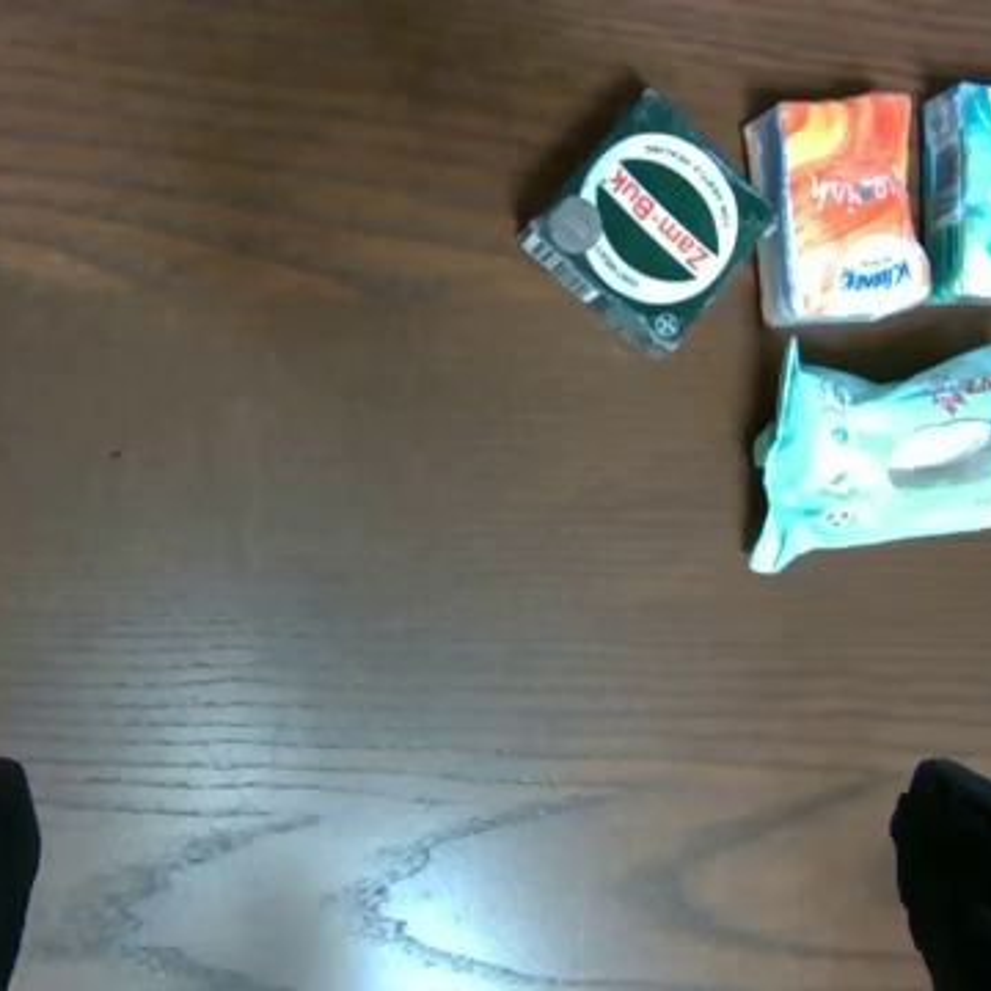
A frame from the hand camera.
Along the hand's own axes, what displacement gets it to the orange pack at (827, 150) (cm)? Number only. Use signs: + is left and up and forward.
-12.4, 4.5, 25.0
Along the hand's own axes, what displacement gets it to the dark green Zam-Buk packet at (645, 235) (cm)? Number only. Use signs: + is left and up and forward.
-6.2, 2.0, 23.4
